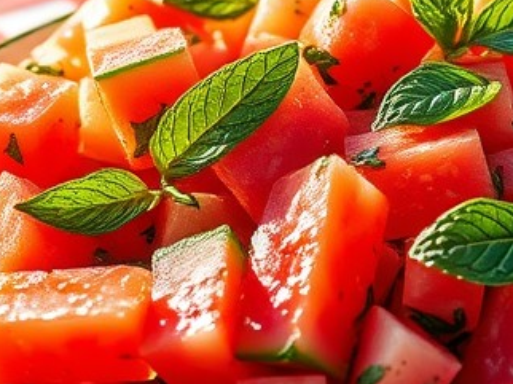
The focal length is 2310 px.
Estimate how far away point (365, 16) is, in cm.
63.1
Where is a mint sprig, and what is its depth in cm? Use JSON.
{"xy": [177, 144], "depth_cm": 57.6}
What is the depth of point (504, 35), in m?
0.617
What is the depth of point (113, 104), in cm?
60.1
